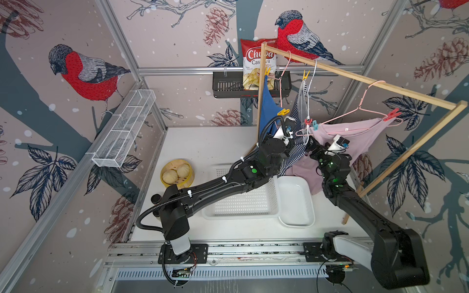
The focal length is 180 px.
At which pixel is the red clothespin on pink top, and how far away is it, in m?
(394, 113), 0.639 m
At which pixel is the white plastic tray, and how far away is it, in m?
(294, 206), 0.879 m
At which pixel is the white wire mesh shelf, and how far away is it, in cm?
(111, 152), 70.8 cm
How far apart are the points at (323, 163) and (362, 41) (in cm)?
64.5
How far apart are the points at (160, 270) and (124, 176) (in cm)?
45.3
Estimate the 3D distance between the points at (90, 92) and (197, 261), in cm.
78.7
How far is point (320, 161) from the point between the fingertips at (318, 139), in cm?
12.9
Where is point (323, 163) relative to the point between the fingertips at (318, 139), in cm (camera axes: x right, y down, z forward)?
-2.5, 9.4, -10.3
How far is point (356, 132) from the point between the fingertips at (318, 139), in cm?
15.2
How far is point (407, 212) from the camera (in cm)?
74.1
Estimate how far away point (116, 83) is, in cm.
82.6
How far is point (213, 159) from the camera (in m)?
1.065
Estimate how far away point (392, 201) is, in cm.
81.0
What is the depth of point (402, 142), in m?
0.755
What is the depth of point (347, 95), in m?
1.072
